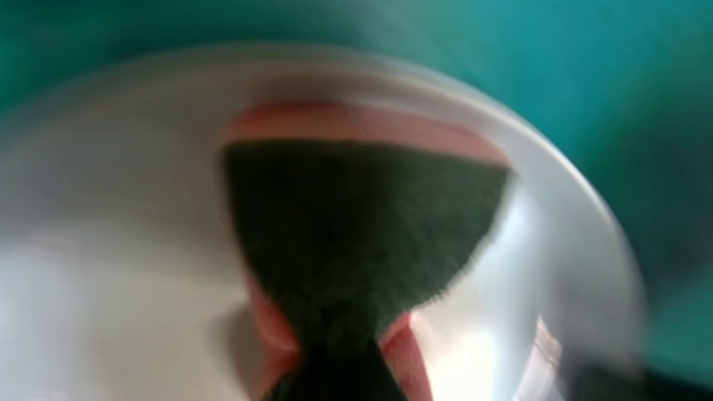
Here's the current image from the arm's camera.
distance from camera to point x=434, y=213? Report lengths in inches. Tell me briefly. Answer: It's 4.0 in away.
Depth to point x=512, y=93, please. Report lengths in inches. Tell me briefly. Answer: Depth: 4.1 in.
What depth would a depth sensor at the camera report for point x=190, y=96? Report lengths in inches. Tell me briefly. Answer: 3.5 in, roughly.
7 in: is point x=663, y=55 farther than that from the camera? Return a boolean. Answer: False
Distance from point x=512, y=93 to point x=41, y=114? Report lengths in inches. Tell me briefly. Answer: My estimate is 4.2 in.
